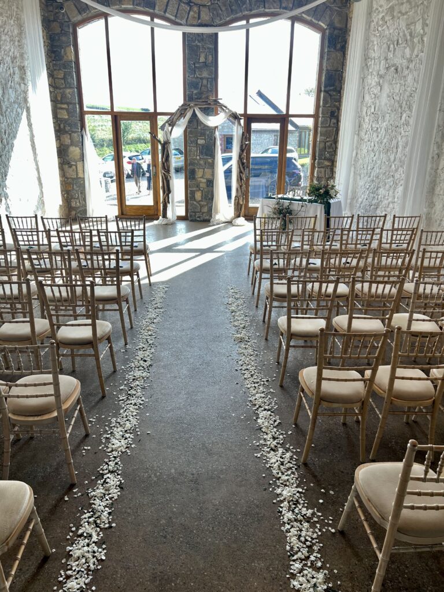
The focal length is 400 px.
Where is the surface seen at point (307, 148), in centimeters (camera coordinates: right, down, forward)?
(204, -352, 961)

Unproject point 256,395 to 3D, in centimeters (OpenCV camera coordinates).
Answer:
(26, 75, 304)

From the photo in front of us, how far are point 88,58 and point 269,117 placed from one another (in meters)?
4.24

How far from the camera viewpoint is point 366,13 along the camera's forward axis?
297 inches

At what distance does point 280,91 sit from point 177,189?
3259 millimetres

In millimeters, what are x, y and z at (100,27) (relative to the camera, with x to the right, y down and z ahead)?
(-2658, -5864, 8773)

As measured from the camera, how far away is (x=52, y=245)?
5969mm

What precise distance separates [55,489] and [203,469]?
818 mm

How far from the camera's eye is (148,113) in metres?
9.35

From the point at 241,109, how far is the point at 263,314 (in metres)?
6.67

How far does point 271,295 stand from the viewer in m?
3.82

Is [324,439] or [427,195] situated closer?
[324,439]

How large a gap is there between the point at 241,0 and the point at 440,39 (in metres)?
4.92

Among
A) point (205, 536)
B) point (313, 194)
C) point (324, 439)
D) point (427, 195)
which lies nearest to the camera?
point (205, 536)

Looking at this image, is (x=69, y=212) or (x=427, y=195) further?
(x=69, y=212)

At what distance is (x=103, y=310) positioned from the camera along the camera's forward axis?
3.96 metres

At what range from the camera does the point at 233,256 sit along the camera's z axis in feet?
22.5

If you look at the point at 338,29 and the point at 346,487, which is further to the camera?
the point at 338,29

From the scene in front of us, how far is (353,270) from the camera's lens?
3881 millimetres

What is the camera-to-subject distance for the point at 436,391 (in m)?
2.24

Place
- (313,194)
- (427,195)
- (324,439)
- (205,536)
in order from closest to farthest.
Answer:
1. (205,536)
2. (324,439)
3. (427,195)
4. (313,194)

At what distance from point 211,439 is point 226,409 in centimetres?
34

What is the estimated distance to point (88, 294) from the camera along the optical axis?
396 centimetres
